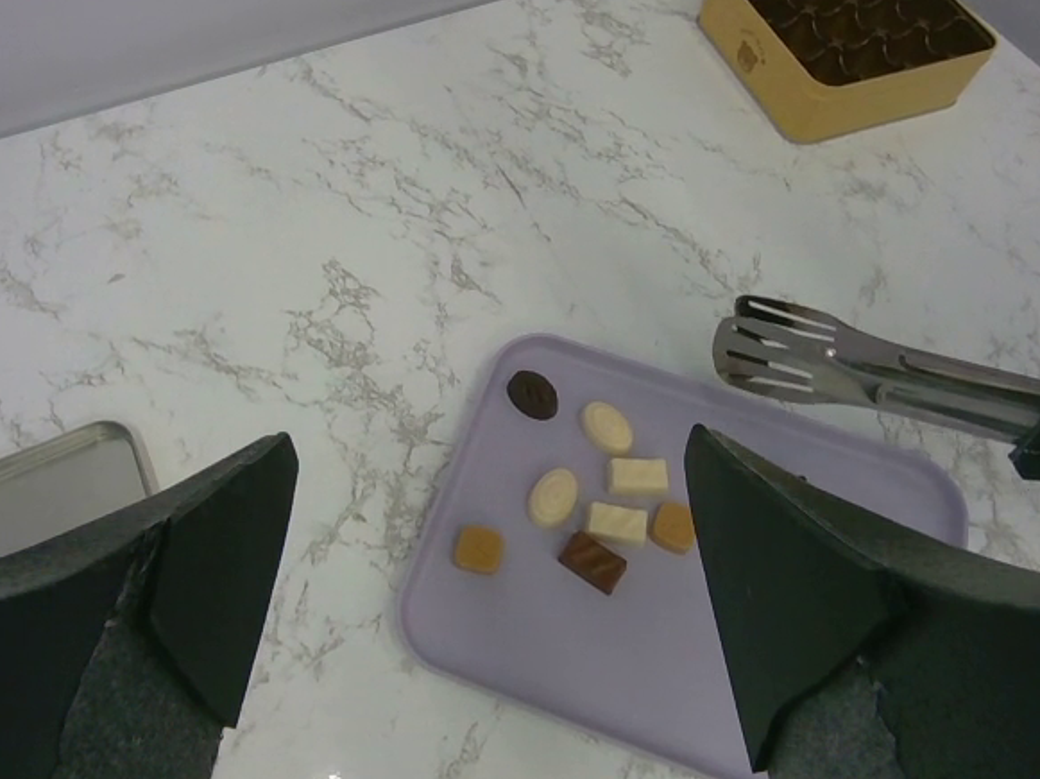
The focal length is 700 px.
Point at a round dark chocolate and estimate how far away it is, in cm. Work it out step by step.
Location: (530, 391)
Endpoints: (513, 376), (554, 416)
Apparent size = sqrt((554 - 513)^2 + (416 - 376)^2) = 57 px
Actual size ≈ 3.7 cm
Depth = focal length * actual size / apparent size = 700 * 3.7 / 57 = 45.4 cm
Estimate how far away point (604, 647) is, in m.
0.39
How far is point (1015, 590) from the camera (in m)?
0.07
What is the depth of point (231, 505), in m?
0.11
